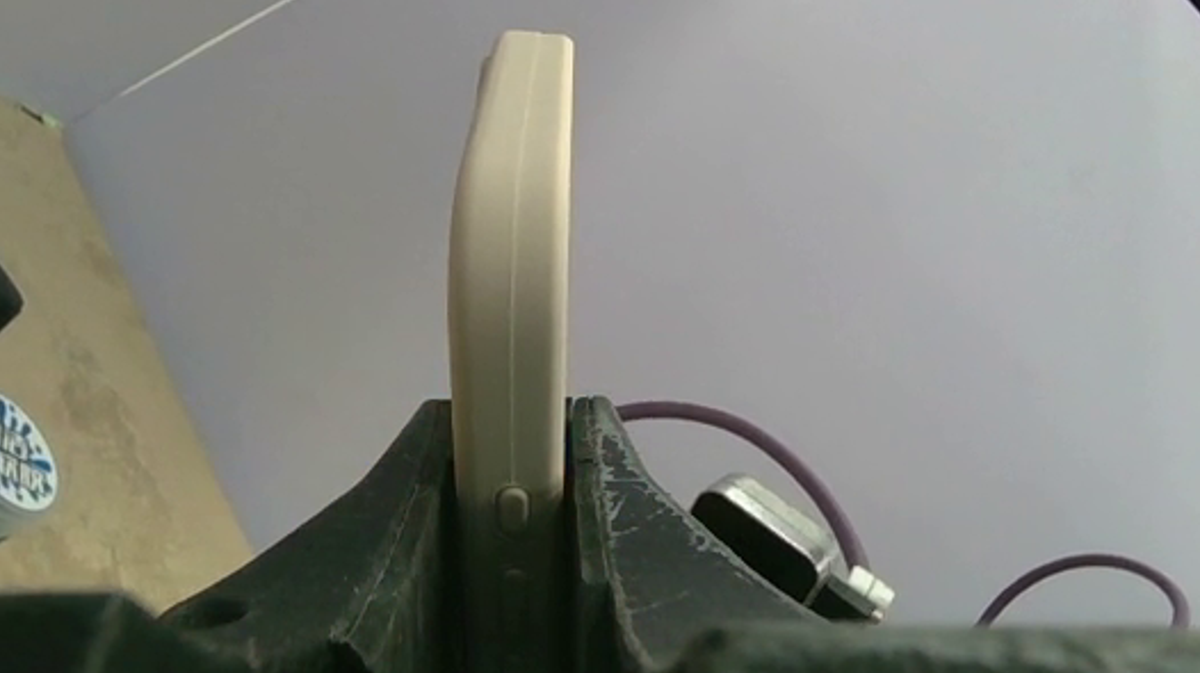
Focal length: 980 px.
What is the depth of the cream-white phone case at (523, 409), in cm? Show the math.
True size ≈ 1.2 cm
Edges: (449, 408), (565, 411)
Size in the image = √((565 − 449)² + (411 − 408)²) = 116 px
Distance from the camera = focal length × true size / size in the image = 980 × 1.2 / 116 = 10.1 cm
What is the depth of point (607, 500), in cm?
9.9
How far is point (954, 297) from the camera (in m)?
0.812
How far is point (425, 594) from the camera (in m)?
0.092
